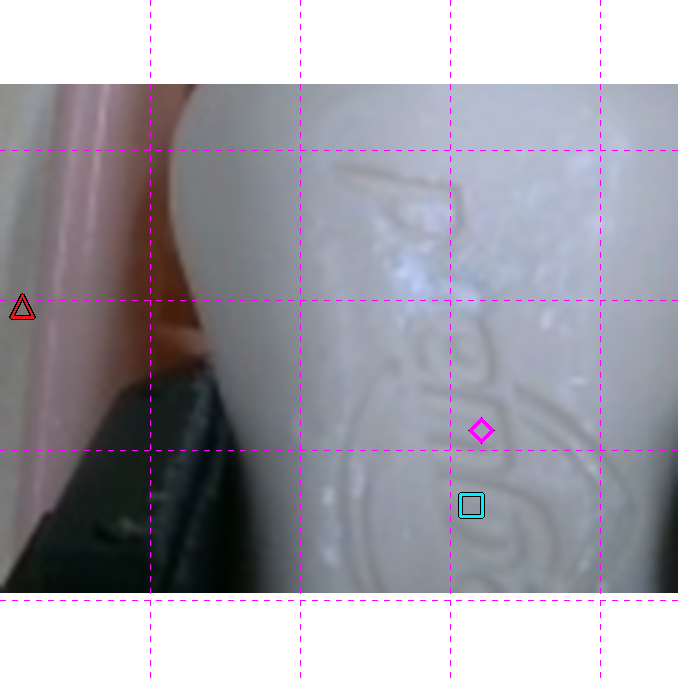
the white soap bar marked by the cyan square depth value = 0.08 m
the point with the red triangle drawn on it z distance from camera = 0.14 m
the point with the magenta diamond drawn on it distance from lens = 0.08 m
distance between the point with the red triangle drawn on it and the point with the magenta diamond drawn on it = 0.08 m
